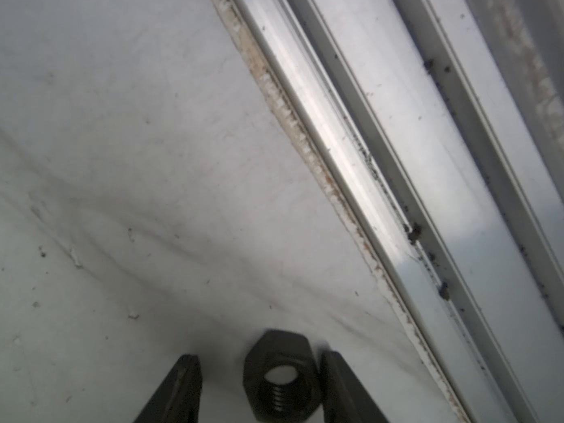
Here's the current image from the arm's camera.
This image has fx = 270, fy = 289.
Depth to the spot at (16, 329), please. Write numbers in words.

eight centimetres

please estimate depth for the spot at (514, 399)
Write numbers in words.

eleven centimetres

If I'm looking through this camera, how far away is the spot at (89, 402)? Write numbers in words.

nine centimetres

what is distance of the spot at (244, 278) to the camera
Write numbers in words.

nine centimetres

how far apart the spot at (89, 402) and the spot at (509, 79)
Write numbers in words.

seventeen centimetres

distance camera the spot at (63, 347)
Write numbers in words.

eight centimetres

